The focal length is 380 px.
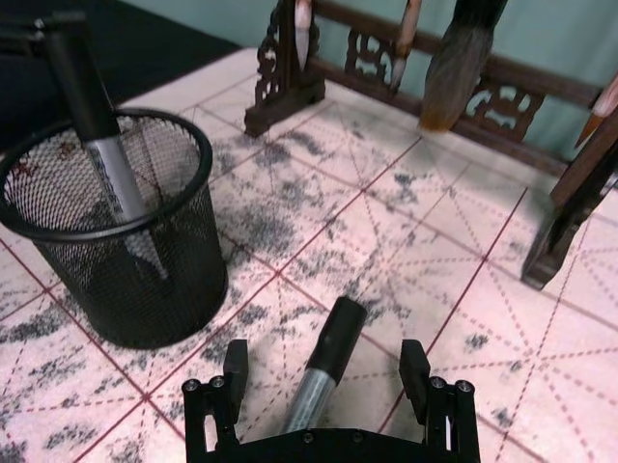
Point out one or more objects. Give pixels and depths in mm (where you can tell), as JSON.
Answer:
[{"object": "pen holder", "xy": [115, 242], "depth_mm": 145}, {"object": "water-based marker", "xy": [330, 347]}]

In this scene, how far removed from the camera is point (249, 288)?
9.08 inches

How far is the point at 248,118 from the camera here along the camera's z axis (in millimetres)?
325

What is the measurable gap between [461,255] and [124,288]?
0.667 ft

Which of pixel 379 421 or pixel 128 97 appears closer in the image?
pixel 379 421

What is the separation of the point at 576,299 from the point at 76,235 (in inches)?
10.67

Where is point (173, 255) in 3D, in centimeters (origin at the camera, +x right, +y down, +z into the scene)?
(-5.8, 1.0, 16.5)

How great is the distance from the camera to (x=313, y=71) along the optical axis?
0.31 metres

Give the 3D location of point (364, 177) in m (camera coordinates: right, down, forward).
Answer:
(0.046, -0.043, 0.303)

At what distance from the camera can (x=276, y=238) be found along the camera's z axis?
0.26 meters

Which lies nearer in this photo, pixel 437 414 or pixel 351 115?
pixel 437 414

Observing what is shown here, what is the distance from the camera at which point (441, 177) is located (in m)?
0.31

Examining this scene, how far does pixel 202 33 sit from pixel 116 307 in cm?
42.2

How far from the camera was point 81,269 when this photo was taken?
0.15m

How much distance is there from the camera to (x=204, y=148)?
0.553 ft

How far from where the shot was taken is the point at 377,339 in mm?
212

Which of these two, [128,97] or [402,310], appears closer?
[402,310]

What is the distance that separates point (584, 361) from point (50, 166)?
29.2 centimetres
